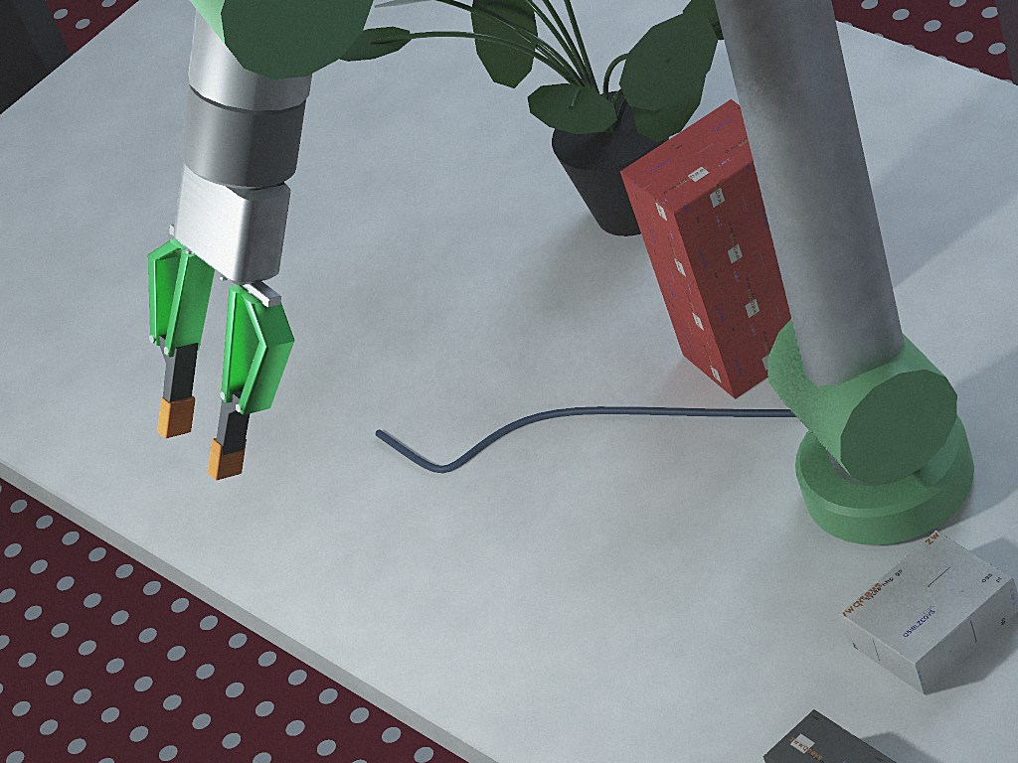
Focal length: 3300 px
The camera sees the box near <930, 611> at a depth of two hundred seven centimetres.
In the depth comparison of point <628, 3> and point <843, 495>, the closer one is point <843, 495>.
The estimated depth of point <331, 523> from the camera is two hundred thirty-three centimetres.
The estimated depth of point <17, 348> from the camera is two hundred fifty-seven centimetres.
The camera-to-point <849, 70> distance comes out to two hundred fifty-two centimetres.
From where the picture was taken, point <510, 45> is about two hundred thirty-seven centimetres away.
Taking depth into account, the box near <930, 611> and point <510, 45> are fifty-five centimetres apart.
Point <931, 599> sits two hundred eight centimetres from the camera.
